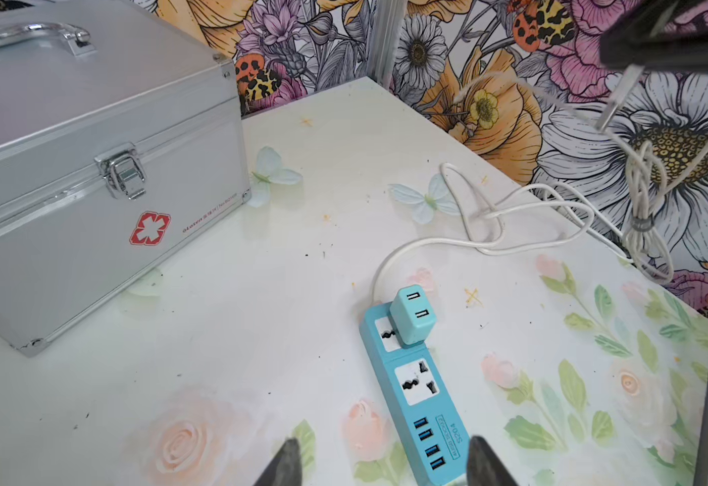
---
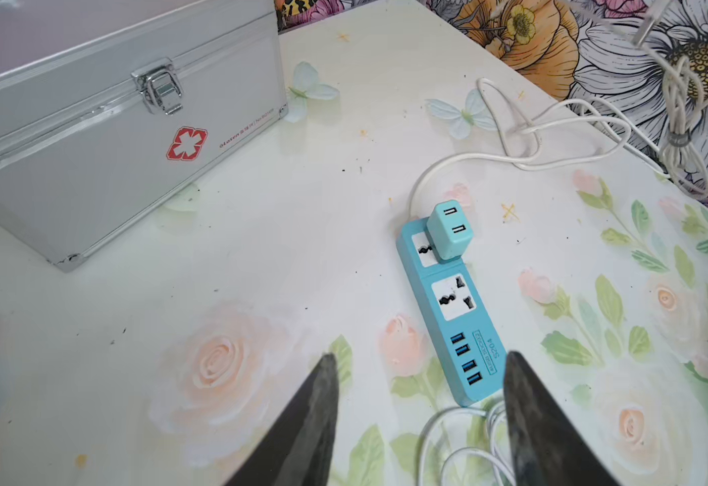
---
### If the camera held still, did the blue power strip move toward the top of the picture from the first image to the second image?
yes

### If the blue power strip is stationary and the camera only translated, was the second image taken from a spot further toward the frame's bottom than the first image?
yes

